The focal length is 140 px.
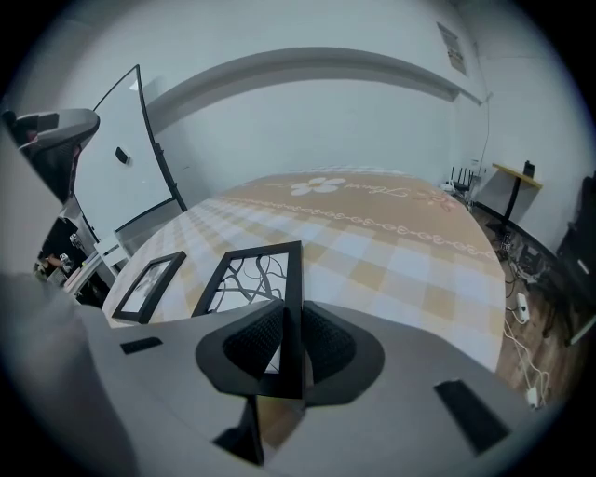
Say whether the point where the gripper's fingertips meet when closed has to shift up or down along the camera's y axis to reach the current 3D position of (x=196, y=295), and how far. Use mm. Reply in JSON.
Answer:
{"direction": "down", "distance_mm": 23}

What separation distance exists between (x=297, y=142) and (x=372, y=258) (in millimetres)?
944

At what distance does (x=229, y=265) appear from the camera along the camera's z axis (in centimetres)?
17.6

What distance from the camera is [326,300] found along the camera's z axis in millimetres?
117

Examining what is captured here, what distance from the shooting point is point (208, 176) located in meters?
0.861

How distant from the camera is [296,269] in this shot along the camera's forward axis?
0.479ft

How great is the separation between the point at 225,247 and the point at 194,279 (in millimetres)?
74

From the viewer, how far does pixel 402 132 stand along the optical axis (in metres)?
0.834

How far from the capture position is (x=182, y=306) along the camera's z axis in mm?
132

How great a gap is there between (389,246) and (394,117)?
129.0 cm

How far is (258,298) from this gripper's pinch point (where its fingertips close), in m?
0.046

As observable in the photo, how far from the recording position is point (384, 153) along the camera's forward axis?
92.2 centimetres

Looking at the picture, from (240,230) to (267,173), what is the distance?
2.558 ft

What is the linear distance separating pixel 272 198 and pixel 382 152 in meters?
1.065

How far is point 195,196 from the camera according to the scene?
2.986ft

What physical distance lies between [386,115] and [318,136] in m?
0.586

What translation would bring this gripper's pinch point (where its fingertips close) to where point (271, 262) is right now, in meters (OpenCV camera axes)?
(-0.023, -0.019, 0.060)

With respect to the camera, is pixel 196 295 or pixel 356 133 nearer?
pixel 196 295

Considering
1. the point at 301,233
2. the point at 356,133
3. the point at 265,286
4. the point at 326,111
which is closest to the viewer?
the point at 265,286

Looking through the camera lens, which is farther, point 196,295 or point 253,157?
point 253,157

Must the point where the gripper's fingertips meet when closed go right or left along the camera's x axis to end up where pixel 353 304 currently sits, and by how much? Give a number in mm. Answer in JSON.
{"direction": "right", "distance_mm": 54}

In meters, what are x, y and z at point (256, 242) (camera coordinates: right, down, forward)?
(-0.062, 0.014, 0.214)

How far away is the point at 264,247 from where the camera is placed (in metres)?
0.187

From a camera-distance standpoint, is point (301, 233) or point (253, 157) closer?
point (301, 233)

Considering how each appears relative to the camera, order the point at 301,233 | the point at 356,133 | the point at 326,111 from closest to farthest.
the point at 301,233 < the point at 326,111 < the point at 356,133

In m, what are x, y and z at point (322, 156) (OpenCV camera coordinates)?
(0.187, -0.539, 0.903)

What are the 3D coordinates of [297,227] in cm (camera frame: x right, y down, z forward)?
(0.2, -1.0, 22.5)
